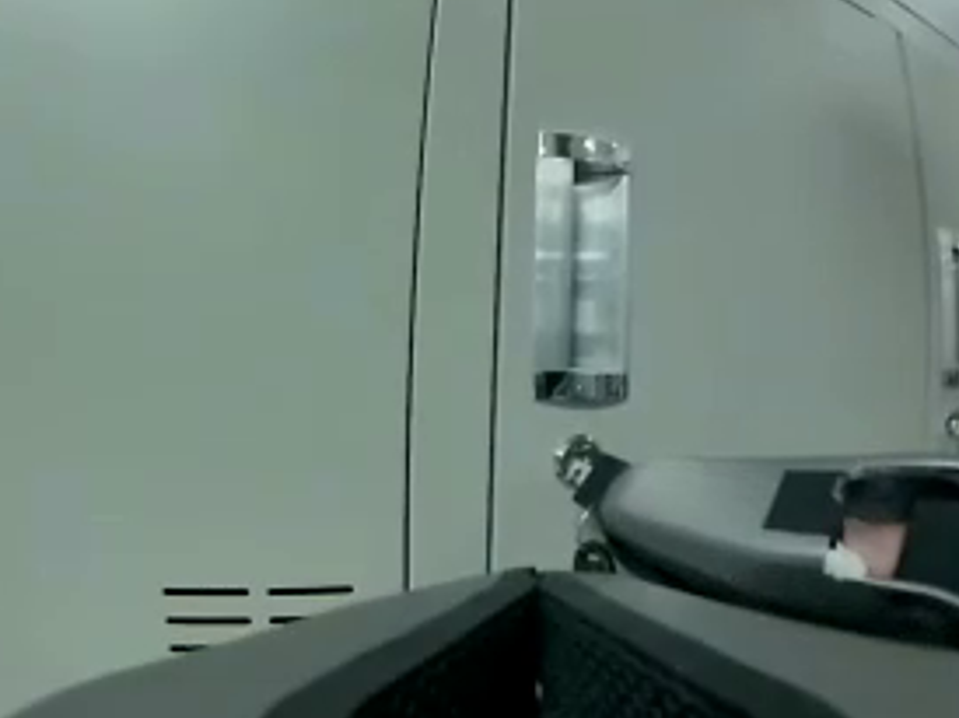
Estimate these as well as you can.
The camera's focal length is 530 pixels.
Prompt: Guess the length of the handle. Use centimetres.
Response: Estimated 11cm.

